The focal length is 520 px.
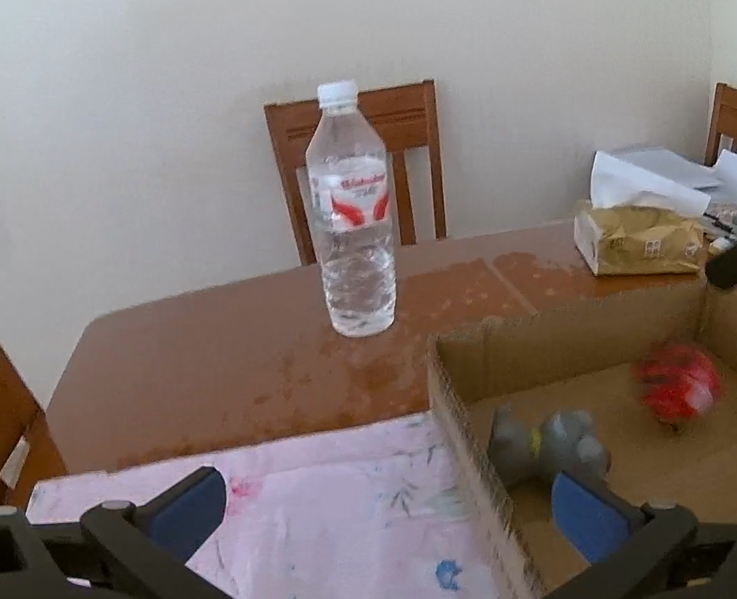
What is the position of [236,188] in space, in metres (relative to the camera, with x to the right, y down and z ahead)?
(-0.309, -0.263, 1.172)

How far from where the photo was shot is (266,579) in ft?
0.84

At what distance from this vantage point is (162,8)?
3.129 feet

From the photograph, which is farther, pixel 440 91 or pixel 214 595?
pixel 440 91

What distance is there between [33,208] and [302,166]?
678 mm

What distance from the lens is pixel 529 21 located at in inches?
43.96

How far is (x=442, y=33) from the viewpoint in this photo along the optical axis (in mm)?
1102

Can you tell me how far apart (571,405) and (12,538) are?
339 millimetres

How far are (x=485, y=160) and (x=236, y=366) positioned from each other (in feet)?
3.27

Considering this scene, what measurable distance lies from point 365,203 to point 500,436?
22.5 cm

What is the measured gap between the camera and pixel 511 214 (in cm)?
133.8

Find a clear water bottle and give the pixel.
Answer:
(354, 217)

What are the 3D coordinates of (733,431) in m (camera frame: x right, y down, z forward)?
(0.252, 0.085, 0.284)

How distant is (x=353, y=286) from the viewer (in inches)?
17.71

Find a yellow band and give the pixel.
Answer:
(534, 441)

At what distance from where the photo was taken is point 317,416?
38.3 cm

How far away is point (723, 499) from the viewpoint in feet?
0.78

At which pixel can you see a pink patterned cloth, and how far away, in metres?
[291, 510], 0.299 metres

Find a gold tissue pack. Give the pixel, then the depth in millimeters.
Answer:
(639,238), 489 millimeters

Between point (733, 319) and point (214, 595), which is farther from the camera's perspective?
point (733, 319)

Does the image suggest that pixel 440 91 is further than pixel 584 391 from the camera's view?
Yes

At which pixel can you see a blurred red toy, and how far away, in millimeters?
[678, 389], 282 millimeters
